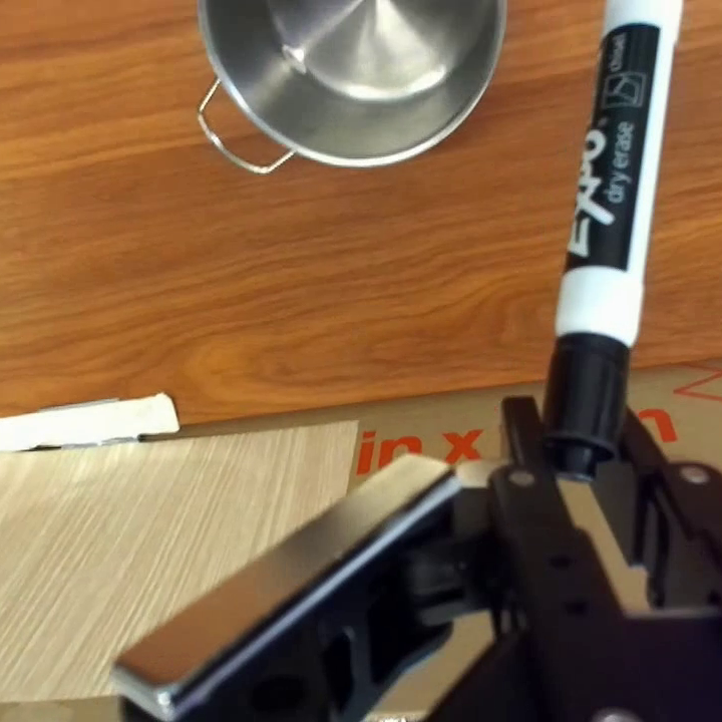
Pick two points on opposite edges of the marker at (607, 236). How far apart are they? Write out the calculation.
Actual size ~ 1.7 cm
Endpoints: (570, 231), (649, 242)
Size in the image = sqrt((649 - 570)**2 + (242 - 231)**2) = 80 px
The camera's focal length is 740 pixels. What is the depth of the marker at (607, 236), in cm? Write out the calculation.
Distance = focal length * actual size / size in the image = 740 * 1.7 / 80 = 15.7 cm
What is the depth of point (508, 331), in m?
0.371
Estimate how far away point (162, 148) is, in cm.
33.1
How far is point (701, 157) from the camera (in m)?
0.319
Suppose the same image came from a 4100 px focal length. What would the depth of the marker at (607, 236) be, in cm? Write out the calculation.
Distance = focal length * actual size / size in the image = 4100 * 1.7 / 80 = 87.1 cm
